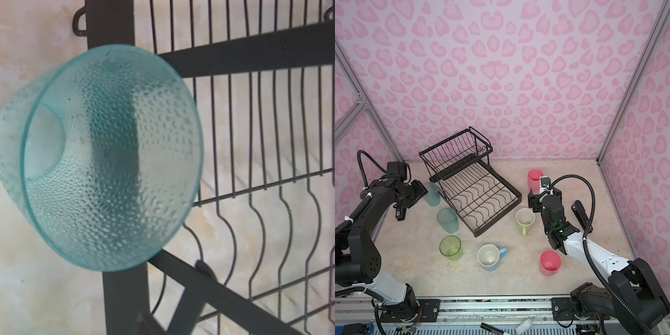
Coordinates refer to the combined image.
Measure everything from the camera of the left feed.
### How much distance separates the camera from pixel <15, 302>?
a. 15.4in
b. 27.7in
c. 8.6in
c

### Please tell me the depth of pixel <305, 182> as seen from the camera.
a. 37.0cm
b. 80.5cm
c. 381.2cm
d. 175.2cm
a

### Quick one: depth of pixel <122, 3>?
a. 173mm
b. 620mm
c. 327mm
a

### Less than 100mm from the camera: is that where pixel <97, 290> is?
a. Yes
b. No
b

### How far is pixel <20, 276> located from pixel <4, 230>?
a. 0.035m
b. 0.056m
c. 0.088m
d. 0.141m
a

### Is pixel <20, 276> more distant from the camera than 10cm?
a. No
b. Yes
b

